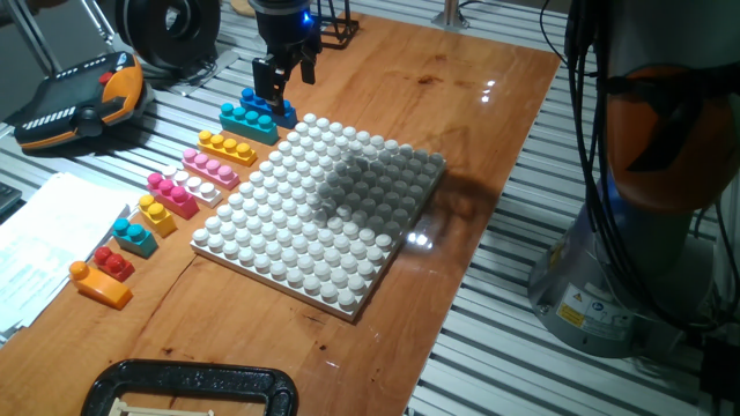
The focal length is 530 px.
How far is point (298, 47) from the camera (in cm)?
77.3
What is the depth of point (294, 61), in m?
0.76
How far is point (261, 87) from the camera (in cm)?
75.3
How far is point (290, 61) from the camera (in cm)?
75.5
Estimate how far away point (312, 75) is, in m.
0.85
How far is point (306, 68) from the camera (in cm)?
84.4
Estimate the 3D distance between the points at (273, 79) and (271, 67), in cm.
1.9
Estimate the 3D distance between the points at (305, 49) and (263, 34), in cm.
7.3
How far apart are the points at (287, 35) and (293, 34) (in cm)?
0.8
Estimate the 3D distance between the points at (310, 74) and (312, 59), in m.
0.03
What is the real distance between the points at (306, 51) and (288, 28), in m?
0.08
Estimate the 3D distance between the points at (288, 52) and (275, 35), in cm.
4.0
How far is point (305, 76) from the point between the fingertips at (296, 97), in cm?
4.5
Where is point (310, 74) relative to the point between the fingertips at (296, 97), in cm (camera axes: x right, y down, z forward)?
2.0, -4.0, 1.2
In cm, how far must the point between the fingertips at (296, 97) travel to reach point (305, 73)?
4.6
